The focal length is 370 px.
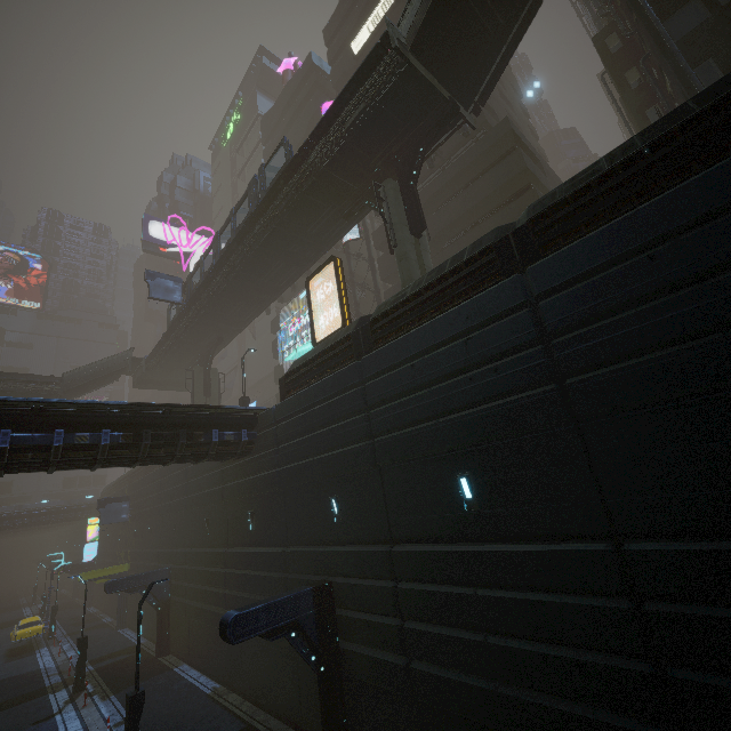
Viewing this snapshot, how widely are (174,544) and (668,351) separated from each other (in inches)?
1147

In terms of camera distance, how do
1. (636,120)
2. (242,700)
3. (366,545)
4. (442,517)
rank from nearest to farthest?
(442,517) < (366,545) < (242,700) < (636,120)

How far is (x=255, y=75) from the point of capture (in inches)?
2594

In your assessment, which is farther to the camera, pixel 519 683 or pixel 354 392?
pixel 354 392

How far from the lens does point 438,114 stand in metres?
16.2

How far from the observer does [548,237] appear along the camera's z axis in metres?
8.75

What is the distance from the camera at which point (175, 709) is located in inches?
626

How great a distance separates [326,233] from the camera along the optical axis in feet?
75.6

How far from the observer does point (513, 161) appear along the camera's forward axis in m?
21.1

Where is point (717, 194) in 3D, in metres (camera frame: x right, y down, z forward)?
(6.03, -2.92, 6.26)

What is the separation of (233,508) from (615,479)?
17.5 meters

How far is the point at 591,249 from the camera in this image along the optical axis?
7629mm

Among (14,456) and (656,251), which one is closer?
(656,251)

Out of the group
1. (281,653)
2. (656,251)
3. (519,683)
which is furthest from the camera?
(281,653)

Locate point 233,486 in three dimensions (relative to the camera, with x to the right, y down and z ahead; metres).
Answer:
(-6.80, 6.21, 18.84)

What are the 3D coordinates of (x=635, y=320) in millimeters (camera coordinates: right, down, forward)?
(5113, -854, 6918)

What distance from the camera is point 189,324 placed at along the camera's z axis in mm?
31094

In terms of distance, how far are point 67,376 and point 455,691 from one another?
1563 inches

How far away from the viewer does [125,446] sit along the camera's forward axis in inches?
553

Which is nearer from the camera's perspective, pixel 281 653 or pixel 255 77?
pixel 281 653

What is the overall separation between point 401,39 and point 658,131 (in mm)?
11278

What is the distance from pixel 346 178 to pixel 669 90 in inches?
666

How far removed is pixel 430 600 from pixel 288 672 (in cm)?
856
